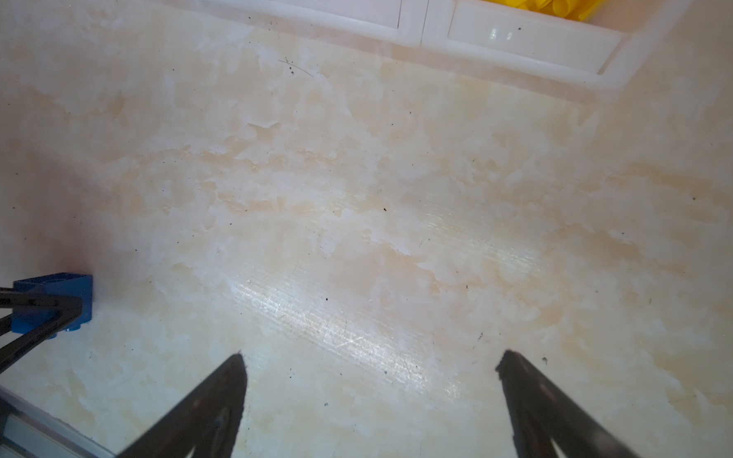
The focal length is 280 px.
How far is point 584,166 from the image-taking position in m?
0.185

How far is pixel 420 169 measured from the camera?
0.665ft

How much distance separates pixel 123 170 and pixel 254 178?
4.85 inches

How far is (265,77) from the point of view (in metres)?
0.217

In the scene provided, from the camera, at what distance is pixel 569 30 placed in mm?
142

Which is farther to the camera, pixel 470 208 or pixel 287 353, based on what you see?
pixel 287 353

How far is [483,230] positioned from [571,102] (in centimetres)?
10.1

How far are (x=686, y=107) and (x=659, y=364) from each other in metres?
0.161

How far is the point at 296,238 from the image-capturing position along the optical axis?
222 mm

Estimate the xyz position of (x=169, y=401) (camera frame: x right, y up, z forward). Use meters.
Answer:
(-0.169, -0.138, 0.250)

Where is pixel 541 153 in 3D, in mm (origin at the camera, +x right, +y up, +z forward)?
(123, 50, 188)

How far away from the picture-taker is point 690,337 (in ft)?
0.599

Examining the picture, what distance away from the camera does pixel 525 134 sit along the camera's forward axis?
189 millimetres

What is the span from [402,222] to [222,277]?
0.154m

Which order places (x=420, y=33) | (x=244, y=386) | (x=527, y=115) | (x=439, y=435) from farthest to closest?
(x=439, y=435), (x=527, y=115), (x=420, y=33), (x=244, y=386)

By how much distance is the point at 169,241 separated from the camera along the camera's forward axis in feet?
0.788

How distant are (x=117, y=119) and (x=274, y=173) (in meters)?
0.152

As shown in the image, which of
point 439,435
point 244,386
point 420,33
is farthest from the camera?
point 439,435

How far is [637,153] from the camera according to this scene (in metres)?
0.179

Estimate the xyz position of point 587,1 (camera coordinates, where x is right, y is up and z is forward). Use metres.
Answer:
(0.127, 0.123, 0.149)

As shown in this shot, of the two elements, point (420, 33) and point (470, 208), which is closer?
point (420, 33)

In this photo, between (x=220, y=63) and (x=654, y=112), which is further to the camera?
(x=220, y=63)

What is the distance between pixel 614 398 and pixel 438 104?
22.7 centimetres
